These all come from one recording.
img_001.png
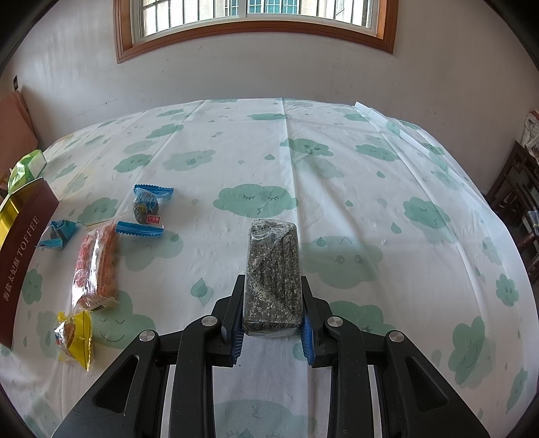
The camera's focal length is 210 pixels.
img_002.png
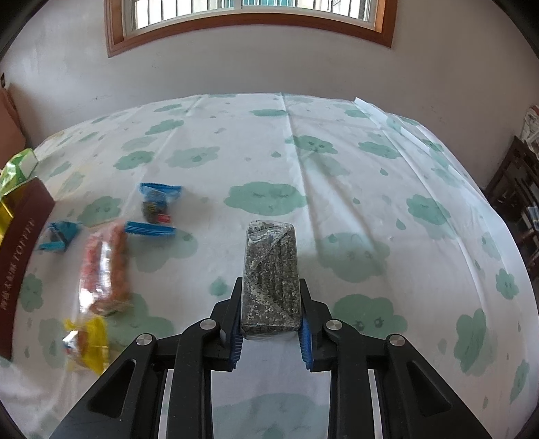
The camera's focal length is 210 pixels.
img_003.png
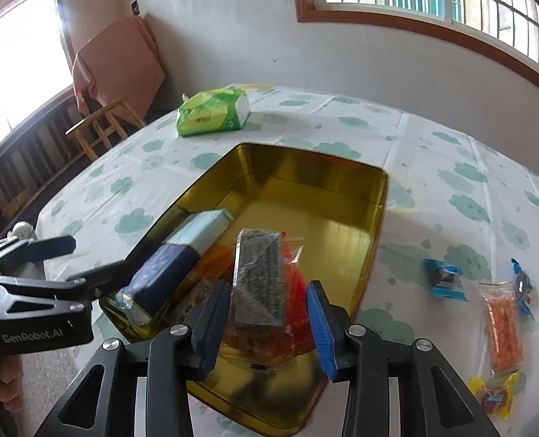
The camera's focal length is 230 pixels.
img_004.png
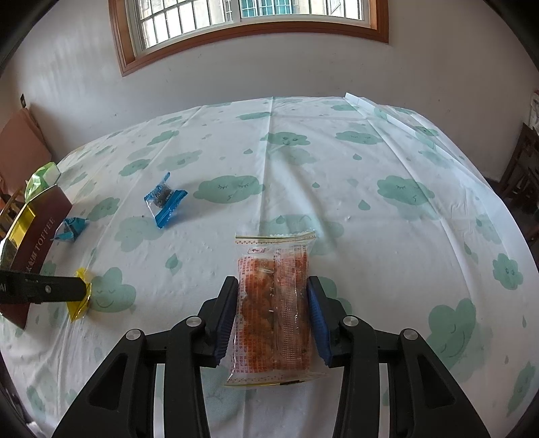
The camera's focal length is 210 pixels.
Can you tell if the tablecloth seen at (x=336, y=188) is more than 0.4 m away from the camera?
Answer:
nope
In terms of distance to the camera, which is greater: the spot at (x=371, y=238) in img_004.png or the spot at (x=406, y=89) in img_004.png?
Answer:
The spot at (x=406, y=89) in img_004.png.
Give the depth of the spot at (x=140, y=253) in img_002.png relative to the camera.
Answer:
About 0.146 m from the camera.
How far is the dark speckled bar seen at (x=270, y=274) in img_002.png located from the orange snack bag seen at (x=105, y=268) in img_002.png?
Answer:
approx 0.117 m
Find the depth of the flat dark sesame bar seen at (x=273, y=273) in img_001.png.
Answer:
Around 0.096 m.
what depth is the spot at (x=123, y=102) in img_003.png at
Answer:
I'd say 0.971 m.
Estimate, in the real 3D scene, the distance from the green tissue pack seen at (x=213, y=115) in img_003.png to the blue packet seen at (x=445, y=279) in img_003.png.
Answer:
Roughly 0.422 m.
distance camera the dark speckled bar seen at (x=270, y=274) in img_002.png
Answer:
Maybe 0.096 m.
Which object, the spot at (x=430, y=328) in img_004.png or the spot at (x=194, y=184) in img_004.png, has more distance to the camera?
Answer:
It would be the spot at (x=194, y=184) in img_004.png.
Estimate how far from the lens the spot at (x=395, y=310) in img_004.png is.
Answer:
That's 0.110 m.
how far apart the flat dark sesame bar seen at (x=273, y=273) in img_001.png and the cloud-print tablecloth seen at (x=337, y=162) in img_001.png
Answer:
They're about 0.183 m apart.
